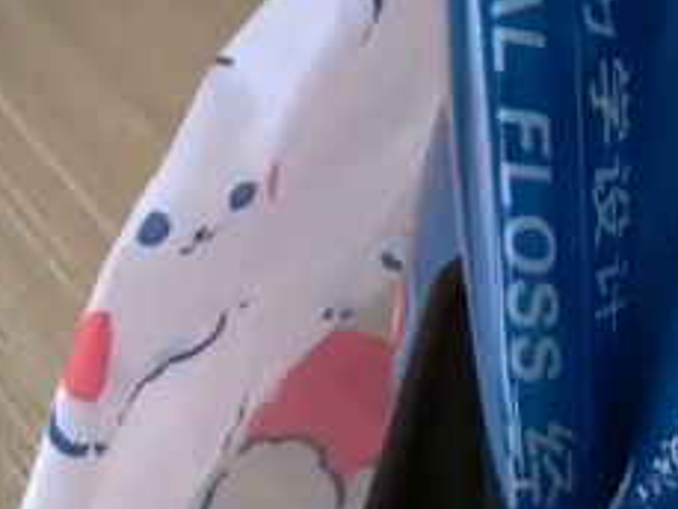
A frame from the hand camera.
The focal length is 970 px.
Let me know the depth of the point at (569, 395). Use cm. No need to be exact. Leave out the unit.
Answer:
7
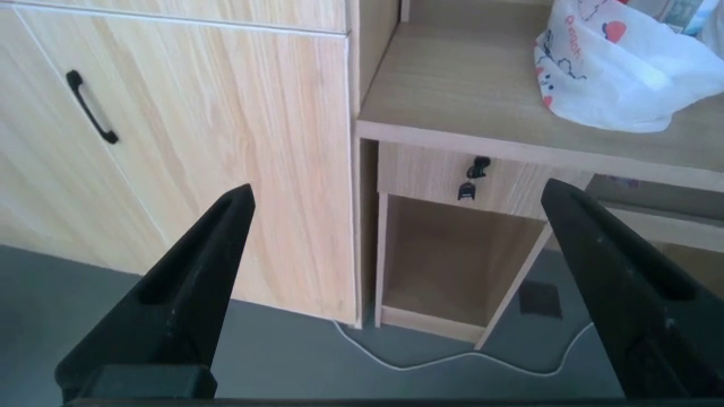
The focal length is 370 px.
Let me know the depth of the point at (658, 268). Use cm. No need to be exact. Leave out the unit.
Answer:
9
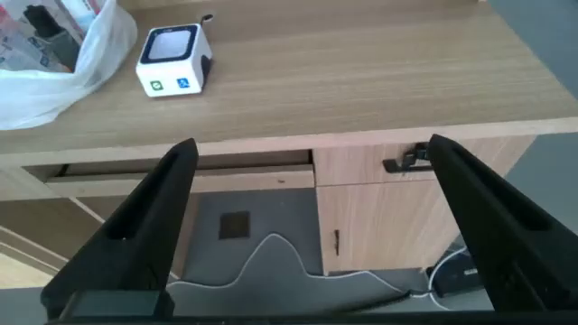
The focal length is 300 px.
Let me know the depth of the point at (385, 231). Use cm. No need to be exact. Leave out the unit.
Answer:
73
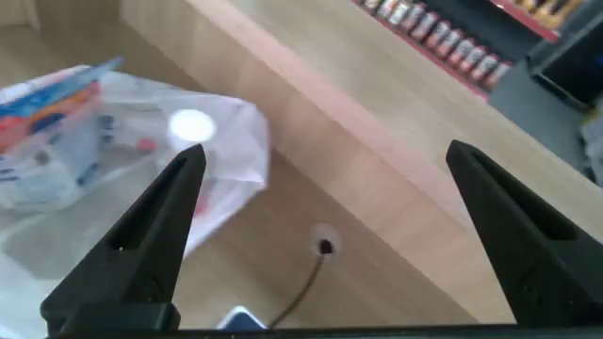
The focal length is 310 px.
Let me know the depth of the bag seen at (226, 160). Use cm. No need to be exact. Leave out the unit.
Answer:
30
